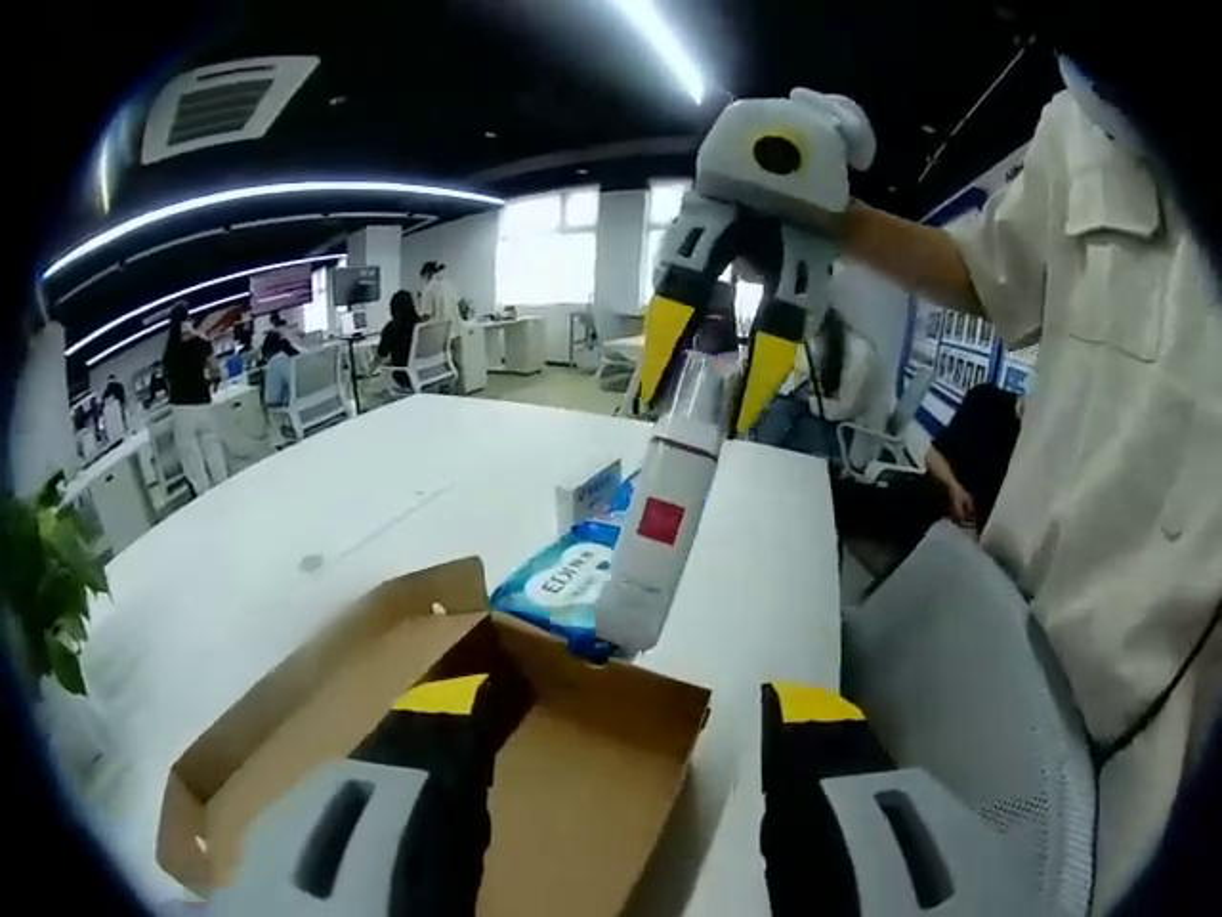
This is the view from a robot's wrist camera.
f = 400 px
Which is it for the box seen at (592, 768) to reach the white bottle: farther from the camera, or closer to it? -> closer
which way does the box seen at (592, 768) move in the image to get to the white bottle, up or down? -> up
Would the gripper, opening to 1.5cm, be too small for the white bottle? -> Yep.
